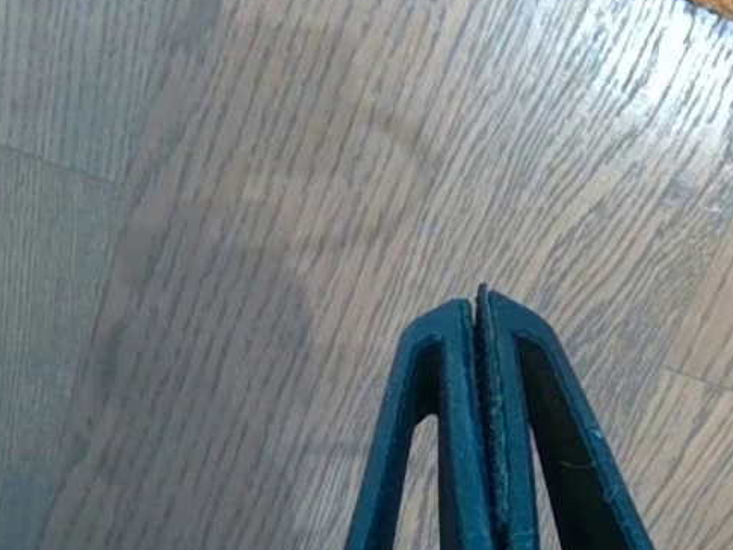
From this vantage point, how far off is the spot at pixel (x=352, y=443)? No need to be exact.
=> I'd estimate 45 centimetres.
From this vantage point, how far off is the spot at pixel (x=420, y=129)? No need to be exact.
=> I'd estimate 41 centimetres.
From this vantage point, how far off is the spot at pixel (x=402, y=157)? No need to be exact.
=> I'd estimate 42 centimetres.
From this vantage point, how far off is the spot at pixel (x=11, y=62)? No need to be exact.
=> I'd estimate 42 centimetres.
From this vantage point, how far off is the spot at pixel (x=360, y=92)? No need to be exact.
=> I'd estimate 41 centimetres.
From this vantage point, how far off is the spot at pixel (x=714, y=129)? No need to be exact.
=> I'd estimate 41 centimetres.
In three-dimensional space, how far apart are the spot at pixel (x=352, y=443) and the spot at pixel (x=11, y=62)? No need to be exact.
=> Straight line: 22 centimetres.
